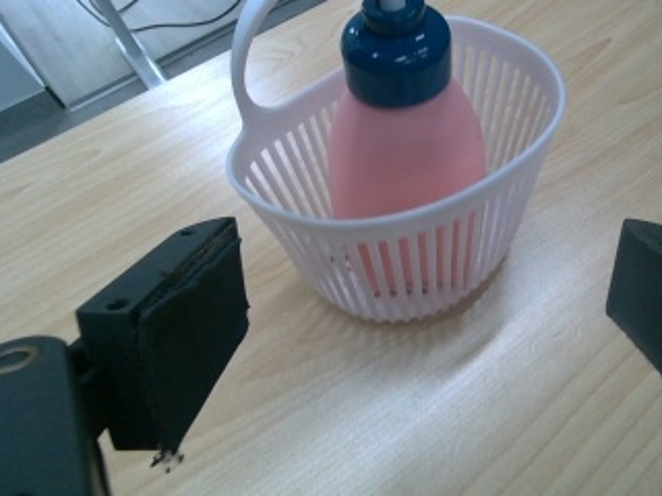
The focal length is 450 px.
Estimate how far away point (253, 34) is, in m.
0.162
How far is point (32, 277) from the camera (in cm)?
27.1
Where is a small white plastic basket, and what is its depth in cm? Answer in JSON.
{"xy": [445, 238], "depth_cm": 17.2}
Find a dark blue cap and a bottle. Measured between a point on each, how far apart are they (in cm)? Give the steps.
Dark blue cap: at (394, 40), depth ≈ 14.4 cm
Bottle: at (406, 141), depth ≈ 16.1 cm
Gap in the image plane ≈ 2.9 cm
Depth gap = 16.1 - 14.4 = 1.7 cm
Total distance = √(gap in the image plane² + depth gap²) = √(2.9² + 1.7²) = 3.4 cm
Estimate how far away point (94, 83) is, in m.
1.438
